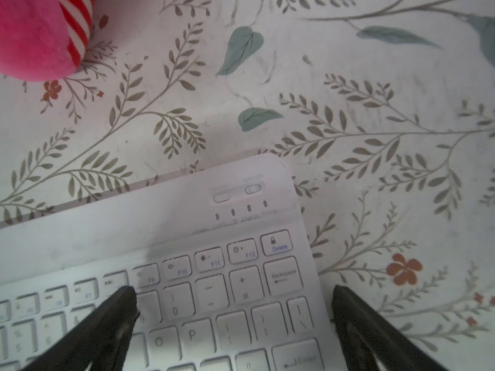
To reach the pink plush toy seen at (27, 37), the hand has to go left.
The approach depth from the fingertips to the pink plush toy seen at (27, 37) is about 4.3 centimetres.
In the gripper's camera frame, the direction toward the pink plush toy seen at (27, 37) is up.
